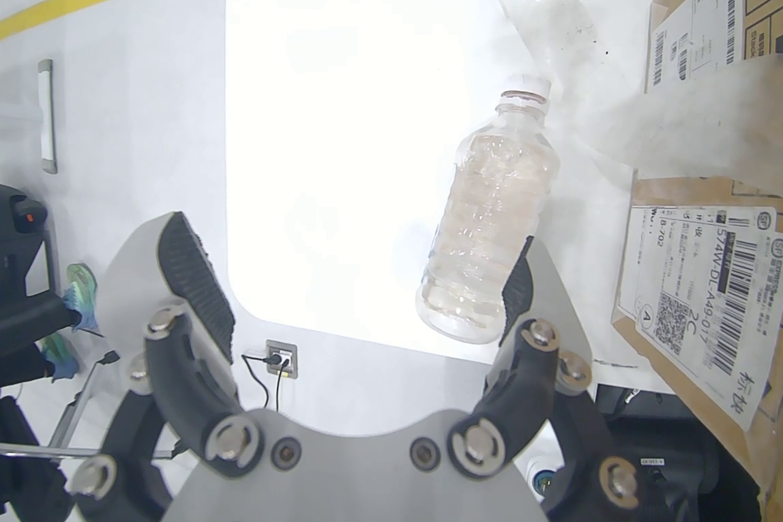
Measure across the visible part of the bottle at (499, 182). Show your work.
True size ≈ 17.8 cm
Edge pixels: (448, 335), (536, 77)
Apparent size = √((536 - 448)² + (335 - 77)²) = 273 px
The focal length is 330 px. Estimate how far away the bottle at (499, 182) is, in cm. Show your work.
Distance from the camera = focal length · true size / apparent size = 330 · 17.8 / 273 = 21.5 cm
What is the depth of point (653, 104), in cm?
21.1
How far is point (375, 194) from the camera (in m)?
0.289
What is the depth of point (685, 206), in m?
0.161
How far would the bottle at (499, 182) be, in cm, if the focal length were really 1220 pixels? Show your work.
Distance from the camera = focal length · true size / apparent size = 1220 · 17.8 / 273 = 79.5 cm
